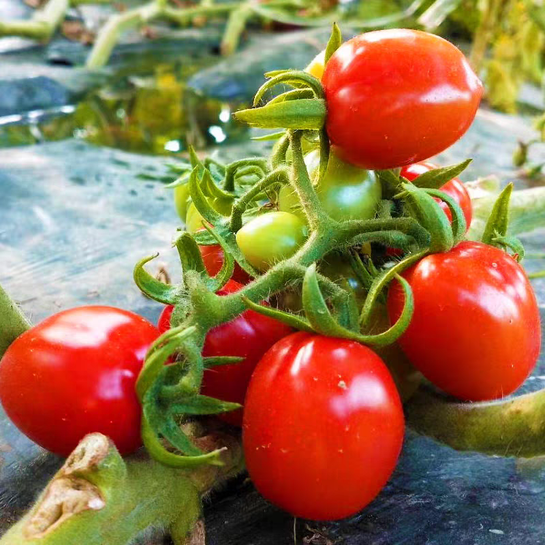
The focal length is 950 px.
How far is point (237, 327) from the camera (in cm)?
22.2
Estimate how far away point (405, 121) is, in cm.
21.3
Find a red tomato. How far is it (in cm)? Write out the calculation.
Location: (321, 426)
Edges: (319, 335), (323, 519)
Size in the image = sqrt((323 - 319)^2 + (519 - 335)^2) = 184 px
Physical size: about 3.9 cm
Depth = focal length * physical size / size in the image = 950 * 3.9 / 184 = 20.1 cm
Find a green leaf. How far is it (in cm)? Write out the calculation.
Location: (286, 114)
Edges: (236, 117), (325, 112)
Size in the image = sqrt((325 - 236)^2 + (117 - 112)^2) = 89 px
Physical size: about 2.0 cm
Depth = focal length * physical size / size in the image = 950 * 2.0 / 89 = 21.3 cm
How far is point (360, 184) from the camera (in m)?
0.23
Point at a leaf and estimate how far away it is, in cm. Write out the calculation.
Location: (498, 216)
Edges: (488, 243), (510, 183)
Size in the image = sqrt((510 - 488)^2 + (243 - 183)^2) = 64 px
Physical size: about 1.6 cm
Depth = focal length * physical size / size in the image = 950 * 1.6 / 64 = 23.8 cm
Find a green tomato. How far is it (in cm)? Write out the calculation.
Location: (338, 191)
Edges: (282, 188), (381, 192)
Size in the image = sqrt((381 - 282)^2 + (192 - 188)^2) = 99 px
Physical size: about 2.4 cm
Depth = focal length * physical size / size in the image = 950 * 2.4 / 99 = 23.0 cm
